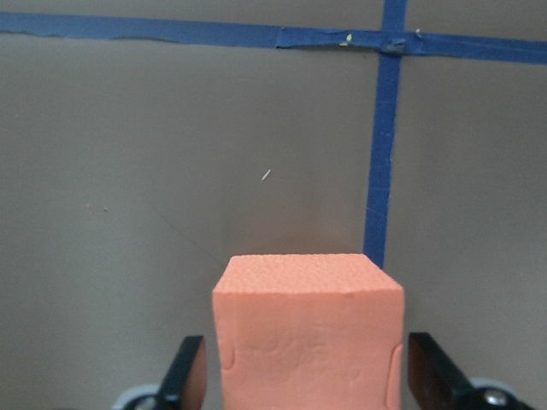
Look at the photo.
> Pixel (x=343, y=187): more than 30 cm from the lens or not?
no
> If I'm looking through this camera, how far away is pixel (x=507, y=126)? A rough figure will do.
18 cm or so.
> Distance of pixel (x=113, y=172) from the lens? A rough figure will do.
Depth: 18 cm.
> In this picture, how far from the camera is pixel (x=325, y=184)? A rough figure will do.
It's roughly 18 cm from the lens.
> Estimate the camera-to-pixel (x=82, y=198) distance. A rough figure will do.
Depth: 18 cm.
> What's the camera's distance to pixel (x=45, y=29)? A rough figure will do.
Estimated at 17 cm.
